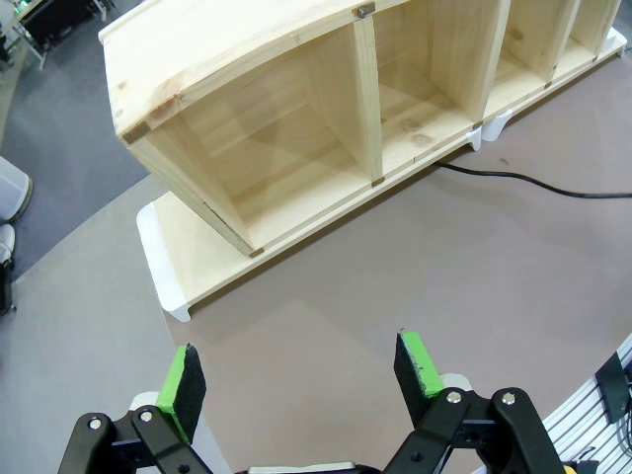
**Camera distance of the wooden shelf at [228, 59]?**
8.8 in

**What's the camera depth reading for the spot at pixel [61, 16]?**
111.8 in

**Tell me the distance from the camera to the spot at pixel [256, 339].**
19.4 in

**Give me the depth of the spot at pixel [346, 190].**
18.6 in

**Which of the two, the spot at pixel [368, 57] or the spot at pixel [571, 88], is further from the camera?**
the spot at pixel [571, 88]

**Find the distance between the spot at pixel [39, 183] and the camera.**
81.6 in

**Has the spot at pixel [340, 21] got more than 20 in of space between it and the camera? Reply YES or NO.**
NO

